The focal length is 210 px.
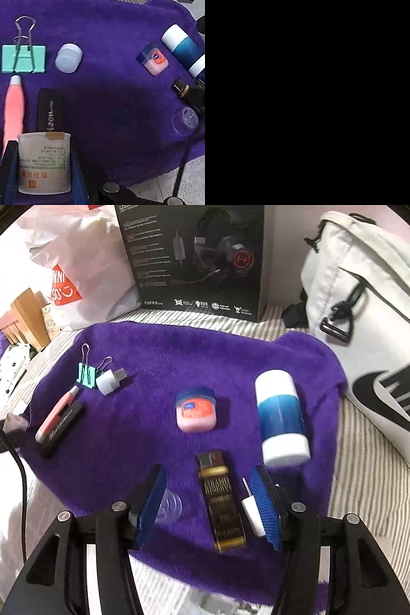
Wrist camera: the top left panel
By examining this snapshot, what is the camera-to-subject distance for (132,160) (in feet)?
0.64

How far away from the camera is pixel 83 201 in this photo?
0.260ft

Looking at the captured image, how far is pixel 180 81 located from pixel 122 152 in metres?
0.13

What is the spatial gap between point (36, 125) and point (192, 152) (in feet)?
0.57

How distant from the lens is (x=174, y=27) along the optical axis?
28.7cm

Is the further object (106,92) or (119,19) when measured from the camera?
(119,19)

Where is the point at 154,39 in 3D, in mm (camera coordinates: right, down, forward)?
(81, -90, 304)

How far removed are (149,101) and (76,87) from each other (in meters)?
0.09

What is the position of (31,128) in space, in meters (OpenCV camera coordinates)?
(-0.058, 0.022, 0.170)

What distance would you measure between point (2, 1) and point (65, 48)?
91 millimetres

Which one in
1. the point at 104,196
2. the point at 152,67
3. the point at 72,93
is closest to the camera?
the point at 104,196

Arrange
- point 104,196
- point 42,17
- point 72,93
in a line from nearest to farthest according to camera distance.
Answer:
1. point 104,196
2. point 72,93
3. point 42,17

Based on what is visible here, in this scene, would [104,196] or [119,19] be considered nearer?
[104,196]

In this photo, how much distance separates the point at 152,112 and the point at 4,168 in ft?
0.58

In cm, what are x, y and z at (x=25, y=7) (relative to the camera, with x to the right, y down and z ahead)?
(-8.2, -10.8, 21.2)

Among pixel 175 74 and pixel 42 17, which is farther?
pixel 175 74

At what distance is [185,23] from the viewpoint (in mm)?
319

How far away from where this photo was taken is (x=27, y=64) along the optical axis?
19.3 centimetres

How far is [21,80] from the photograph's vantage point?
190 mm

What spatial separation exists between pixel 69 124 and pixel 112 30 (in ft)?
0.50

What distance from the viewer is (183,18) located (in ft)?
1.05

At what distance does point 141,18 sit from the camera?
0.29 metres

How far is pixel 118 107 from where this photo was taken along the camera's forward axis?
0.22 metres
